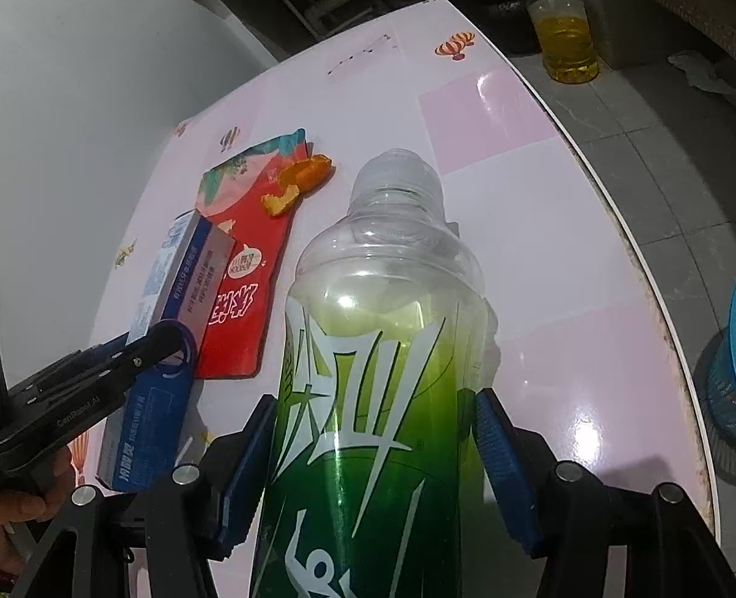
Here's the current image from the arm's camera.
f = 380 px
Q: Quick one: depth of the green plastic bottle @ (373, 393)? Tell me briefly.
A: The green plastic bottle @ (373, 393) lies at roughly 9.0 cm from the camera.
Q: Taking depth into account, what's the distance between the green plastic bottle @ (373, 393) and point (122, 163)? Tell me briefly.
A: The green plastic bottle @ (373, 393) and point (122, 163) are 71.0 cm apart.
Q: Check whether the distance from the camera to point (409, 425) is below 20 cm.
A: yes
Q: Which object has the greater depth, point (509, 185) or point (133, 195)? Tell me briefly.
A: Depth comparison of point (509, 185) and point (133, 195): the farther is point (133, 195).
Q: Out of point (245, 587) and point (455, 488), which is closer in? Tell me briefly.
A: Of the two, point (245, 587) and point (455, 488), the one nearest the camera is point (455, 488).
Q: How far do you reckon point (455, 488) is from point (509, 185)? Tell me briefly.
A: The real-world distance between point (455, 488) and point (509, 185) is approximately 14.6 cm.
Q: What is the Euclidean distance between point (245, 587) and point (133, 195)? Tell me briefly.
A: The 3D distance between point (245, 587) and point (133, 195) comes to 65.6 cm.
